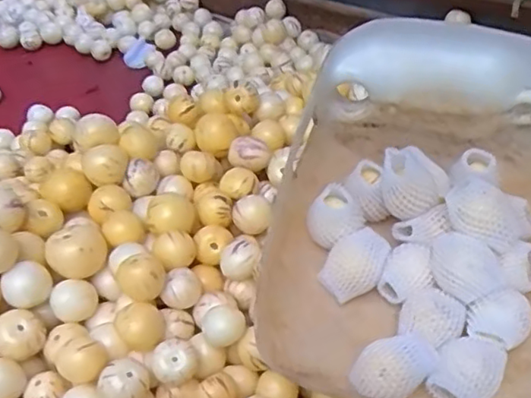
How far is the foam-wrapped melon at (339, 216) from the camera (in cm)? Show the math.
Endpoints: (308, 232), (356, 200)
True size ~ 7.4 cm
Apparent size = sqrt((356 - 308)**2 + (232 - 200)**2) = 58 px
Focal length ~ 590 px
Depth = focal length * true size / apparent size = 590 * 7.4 / 58 = 75.3 cm
